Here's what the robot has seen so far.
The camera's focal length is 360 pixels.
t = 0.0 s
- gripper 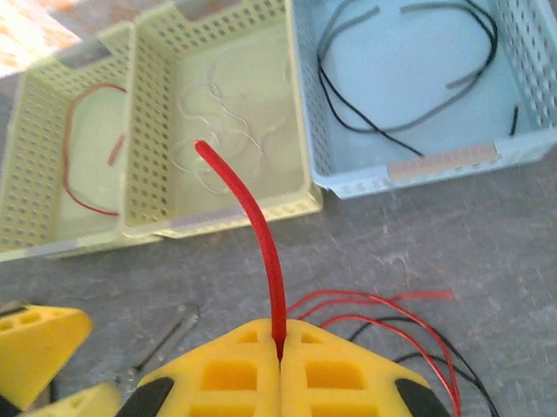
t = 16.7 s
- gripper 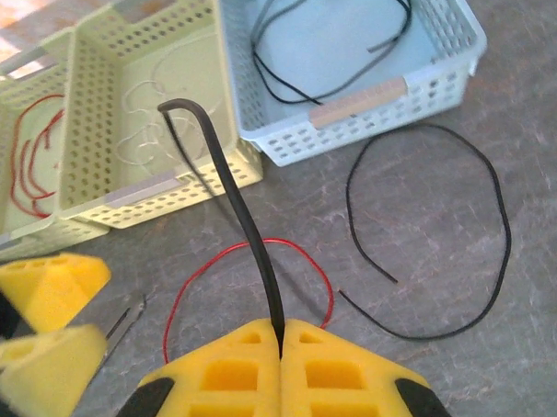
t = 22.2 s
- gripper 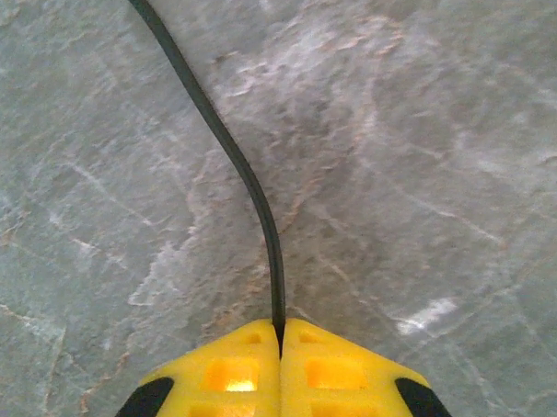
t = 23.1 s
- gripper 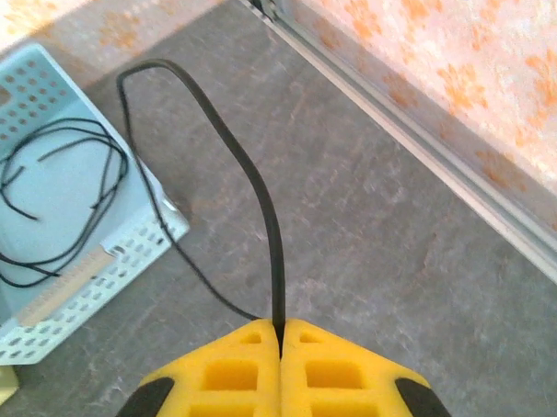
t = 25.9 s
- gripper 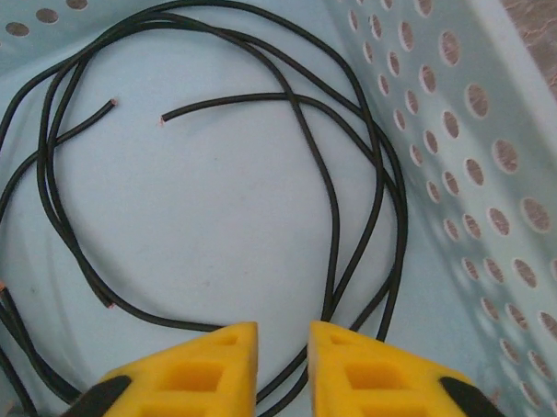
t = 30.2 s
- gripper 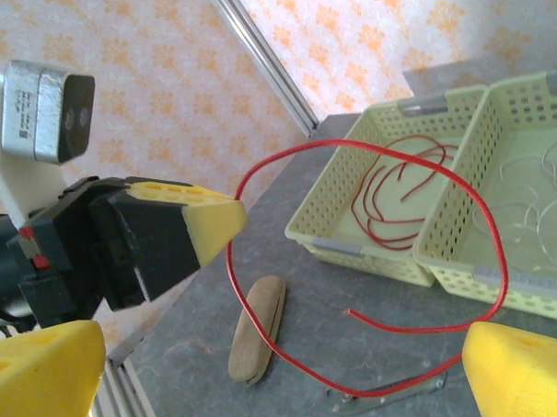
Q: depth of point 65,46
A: 0.631 m.
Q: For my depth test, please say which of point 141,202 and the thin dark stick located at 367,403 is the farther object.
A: The thin dark stick located at 367,403.
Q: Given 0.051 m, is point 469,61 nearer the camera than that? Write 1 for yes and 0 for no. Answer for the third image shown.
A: 0
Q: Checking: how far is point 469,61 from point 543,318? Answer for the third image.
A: 0.069 m.
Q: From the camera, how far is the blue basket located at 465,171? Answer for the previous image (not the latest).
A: 0.104 m.
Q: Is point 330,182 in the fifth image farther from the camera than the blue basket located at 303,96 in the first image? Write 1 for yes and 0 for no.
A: 0
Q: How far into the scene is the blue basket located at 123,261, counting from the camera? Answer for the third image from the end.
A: 0.318 m.
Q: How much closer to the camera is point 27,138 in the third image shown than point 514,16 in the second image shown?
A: 0.259 m.
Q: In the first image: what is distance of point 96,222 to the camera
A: 0.503 m.
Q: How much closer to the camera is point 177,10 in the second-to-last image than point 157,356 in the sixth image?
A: 0.484 m.
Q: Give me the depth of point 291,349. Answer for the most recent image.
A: 0.489 m.
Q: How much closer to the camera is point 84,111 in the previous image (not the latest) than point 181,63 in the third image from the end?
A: 0.300 m.
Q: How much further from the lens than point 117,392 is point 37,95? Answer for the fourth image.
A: 0.125 m.
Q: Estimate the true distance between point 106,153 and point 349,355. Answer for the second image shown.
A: 0.456 m.
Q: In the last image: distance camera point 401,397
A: 0.365 m.
